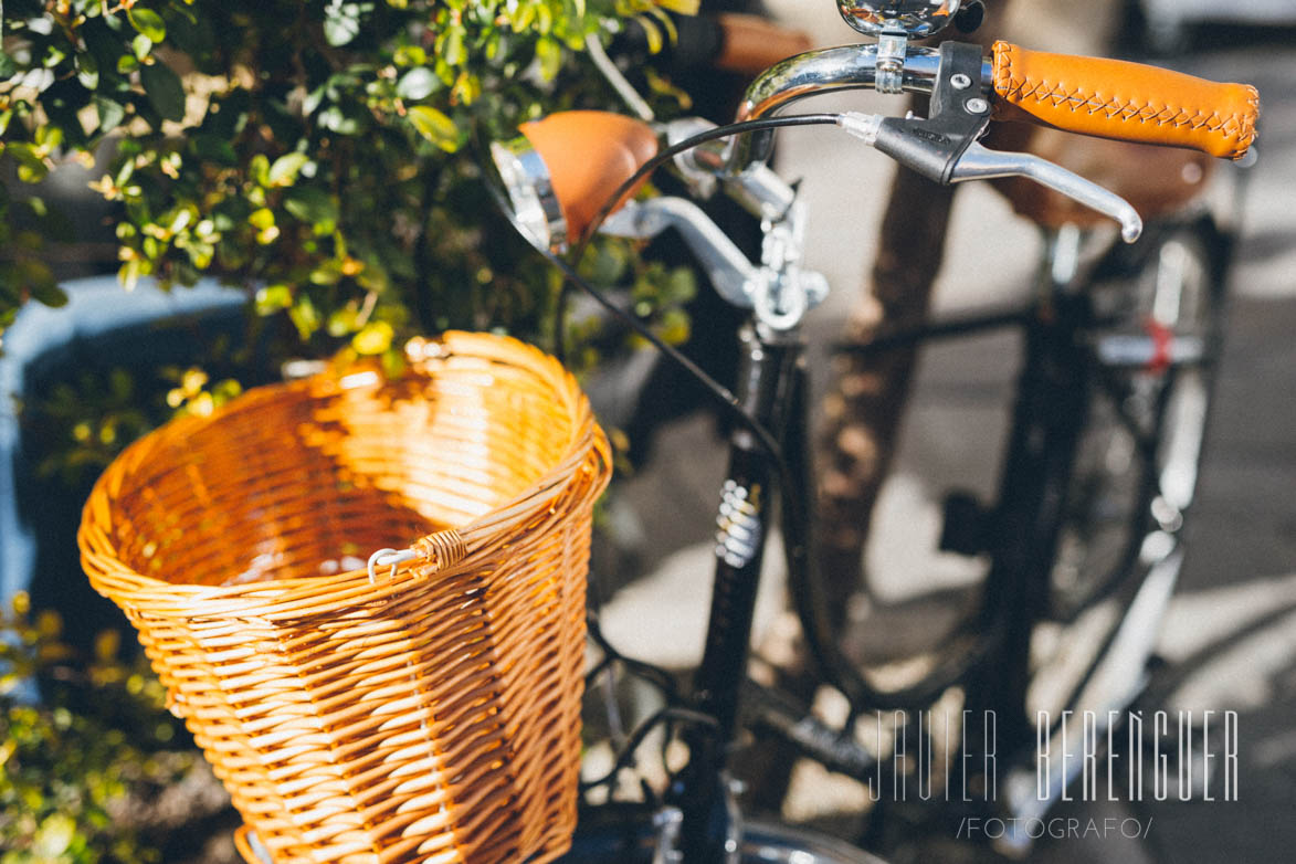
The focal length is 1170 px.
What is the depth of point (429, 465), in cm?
82.9
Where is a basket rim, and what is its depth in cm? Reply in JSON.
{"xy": [357, 579], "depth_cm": 54.9}
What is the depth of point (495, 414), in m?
0.796
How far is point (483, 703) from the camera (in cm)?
61.3
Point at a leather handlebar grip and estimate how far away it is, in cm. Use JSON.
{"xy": [1124, 102], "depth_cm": 55.6}
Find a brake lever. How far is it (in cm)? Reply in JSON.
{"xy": [960, 145], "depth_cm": 53.5}
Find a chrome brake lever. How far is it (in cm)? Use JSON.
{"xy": [1050, 179], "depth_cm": 53.5}
